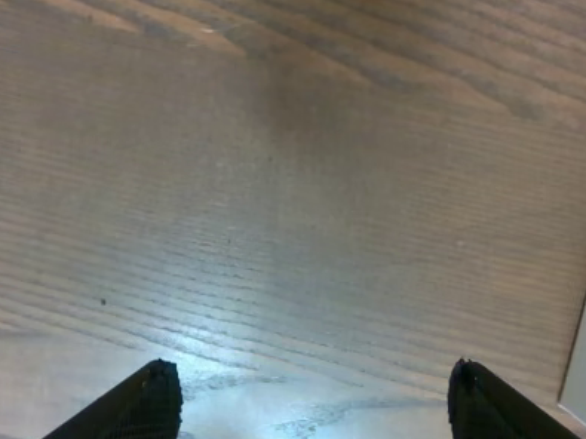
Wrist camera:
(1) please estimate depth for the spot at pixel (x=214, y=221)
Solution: Roughly 280mm.
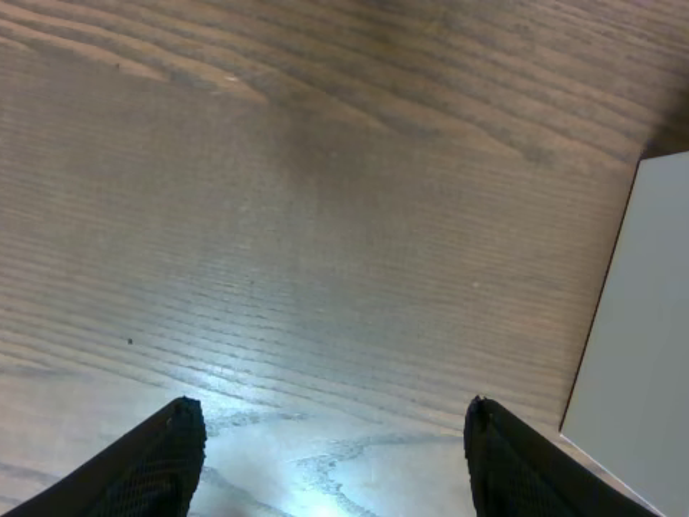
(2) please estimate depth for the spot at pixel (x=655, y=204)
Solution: Roughly 279mm.
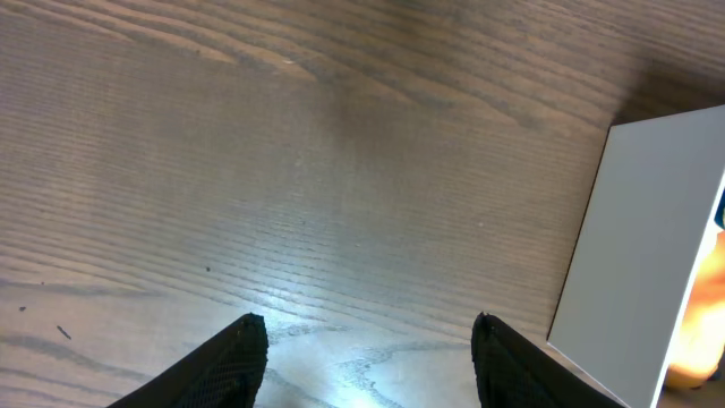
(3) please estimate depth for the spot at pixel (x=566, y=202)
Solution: Roughly 297mm.
